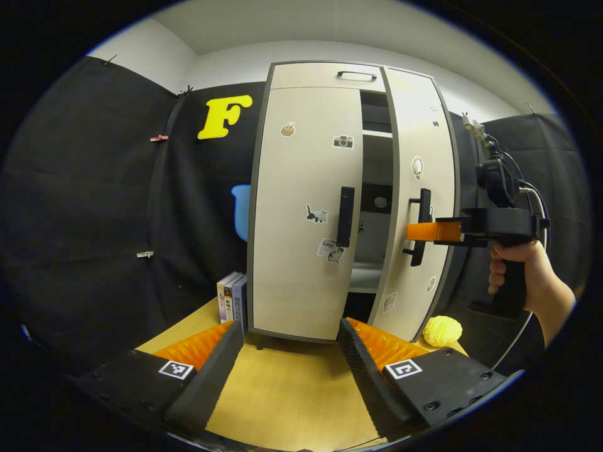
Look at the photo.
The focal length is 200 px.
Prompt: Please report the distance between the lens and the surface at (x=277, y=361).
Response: Roughly 52.1 cm.

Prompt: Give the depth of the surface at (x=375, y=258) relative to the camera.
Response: Somewhere near 73.6 cm.

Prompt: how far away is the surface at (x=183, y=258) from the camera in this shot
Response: 95.3 cm from the camera.

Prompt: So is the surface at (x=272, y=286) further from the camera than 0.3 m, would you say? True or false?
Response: True.

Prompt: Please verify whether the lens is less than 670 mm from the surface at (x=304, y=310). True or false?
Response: True.

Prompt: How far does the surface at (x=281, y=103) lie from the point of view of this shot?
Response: About 45.8 cm.

